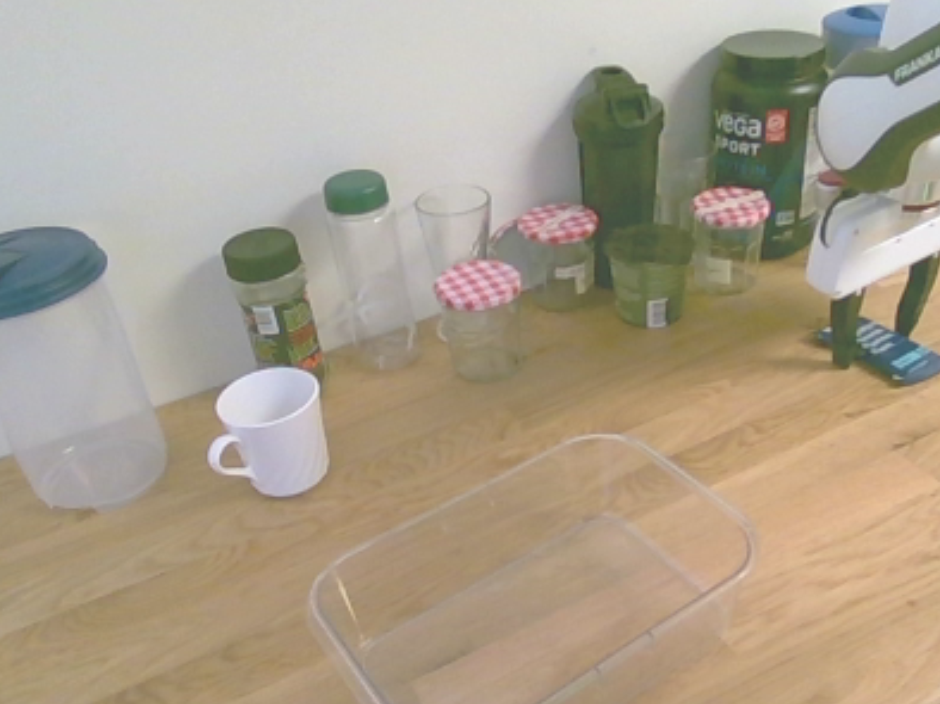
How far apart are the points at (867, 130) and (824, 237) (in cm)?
15.4
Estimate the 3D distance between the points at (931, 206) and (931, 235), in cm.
5.1
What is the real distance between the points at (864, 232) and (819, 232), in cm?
4.0
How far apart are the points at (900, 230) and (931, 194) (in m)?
0.05
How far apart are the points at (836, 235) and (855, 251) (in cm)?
2.6
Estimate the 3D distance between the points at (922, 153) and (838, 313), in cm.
24.4
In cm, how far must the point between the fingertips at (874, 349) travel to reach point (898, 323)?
4.3
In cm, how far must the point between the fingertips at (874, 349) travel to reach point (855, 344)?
5.5
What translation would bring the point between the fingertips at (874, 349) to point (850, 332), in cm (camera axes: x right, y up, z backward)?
-4.2, 1.1, 5.9
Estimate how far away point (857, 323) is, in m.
0.85
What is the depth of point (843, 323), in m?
0.85
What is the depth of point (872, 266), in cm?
80.6
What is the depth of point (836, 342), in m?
0.88
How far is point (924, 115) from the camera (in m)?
0.58
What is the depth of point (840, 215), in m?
0.77
